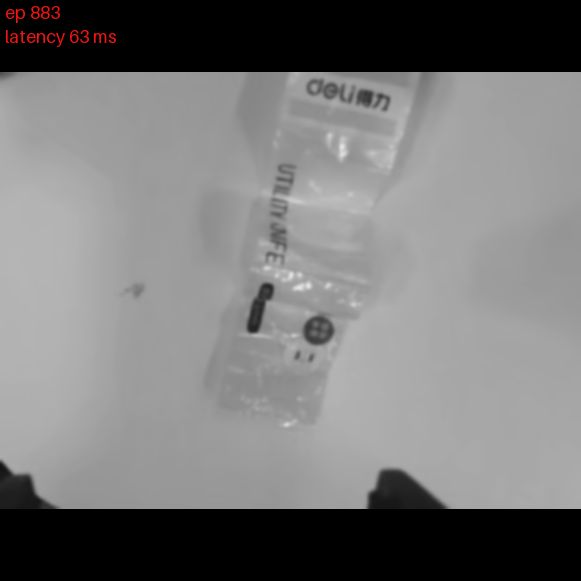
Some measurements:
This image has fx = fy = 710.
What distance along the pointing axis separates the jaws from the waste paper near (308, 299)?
12.0 centimeters
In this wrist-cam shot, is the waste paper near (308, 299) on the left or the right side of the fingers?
Right
